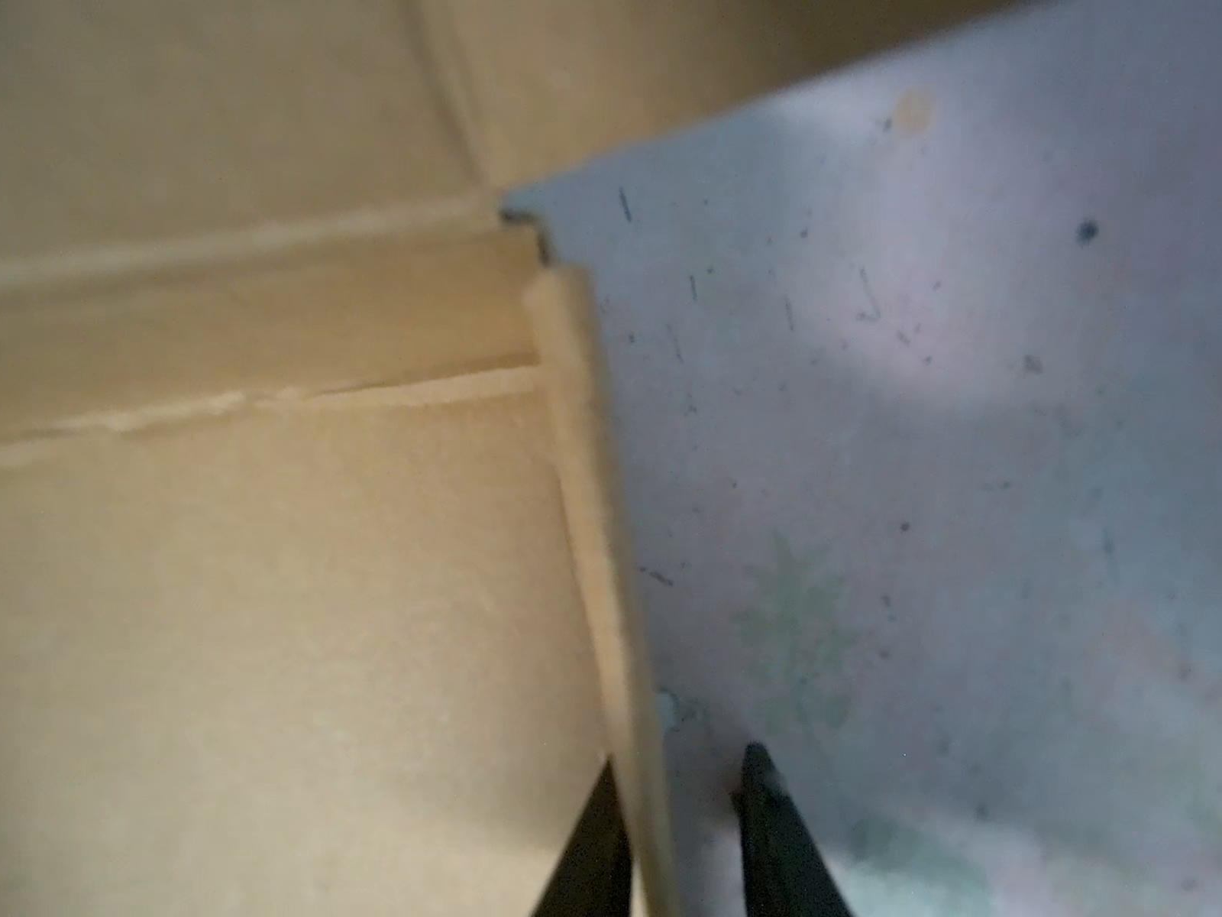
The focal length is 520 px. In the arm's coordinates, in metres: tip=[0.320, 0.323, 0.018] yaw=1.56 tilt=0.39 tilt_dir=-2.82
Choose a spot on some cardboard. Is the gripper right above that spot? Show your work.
Cardboard: pixel (293, 682)
Going straight down, the gripper lands at: (677, 761)
Offset right in the picture ≈ -0.072 m
Offset up in the picture ≈ 0.014 m
Picture right, in the arm's axes = (cos(yaw), sin(yaw)) = (cos(1.56), sin(1.56)) = (0.011, 1.000)
Picture up, in the arm's axes = (-sin(yaw), cos(yaw)) = (-1.000, 0.011)
Move = offset right × picture right + offset up × picture up = -0.072 × (0.011, 1.000) + 0.014 × (-1.000, 0.011) = (-0.015, -0.072) m
Target = tip + move = (0.320, 0.323) + (-0.015, -0.072) = (0.305, 0.251) m
Length of the move = √((-0.015)² + (-0.072)²) = 0.074 m
Lined up (within 0.02 m)? 0.074 ≥ 0.02, so no
